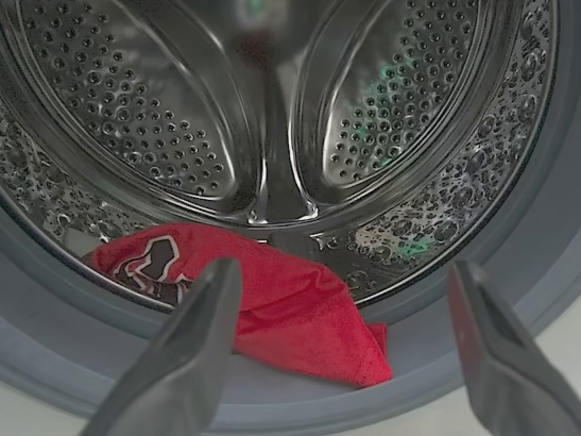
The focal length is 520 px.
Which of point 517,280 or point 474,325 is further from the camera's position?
point 517,280

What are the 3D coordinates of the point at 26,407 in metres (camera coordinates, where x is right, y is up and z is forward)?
(-0.118, -0.086, 0.242)

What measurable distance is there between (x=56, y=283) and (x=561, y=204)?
0.807 ft

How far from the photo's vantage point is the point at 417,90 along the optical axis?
1.704 feet

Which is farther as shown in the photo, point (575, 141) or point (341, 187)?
point (341, 187)

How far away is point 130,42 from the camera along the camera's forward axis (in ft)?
1.70

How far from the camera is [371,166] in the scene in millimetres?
558

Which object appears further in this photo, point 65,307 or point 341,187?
point 341,187

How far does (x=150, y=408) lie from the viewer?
0.07 m

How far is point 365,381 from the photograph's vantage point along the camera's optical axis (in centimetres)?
25.8

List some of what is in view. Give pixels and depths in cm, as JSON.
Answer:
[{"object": "red jersey", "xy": [290, 313], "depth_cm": 28.3}, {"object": "steel drum", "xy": [245, 29], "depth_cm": 51.1}]

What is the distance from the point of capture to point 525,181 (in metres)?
0.25

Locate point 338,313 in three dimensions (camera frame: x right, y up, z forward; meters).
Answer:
(0.026, -0.051, 0.269)

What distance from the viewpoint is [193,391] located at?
79 mm

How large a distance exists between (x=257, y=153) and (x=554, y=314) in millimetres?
386

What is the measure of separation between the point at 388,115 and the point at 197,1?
215mm

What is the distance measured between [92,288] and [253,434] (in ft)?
0.38

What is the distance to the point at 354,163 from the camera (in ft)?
1.84
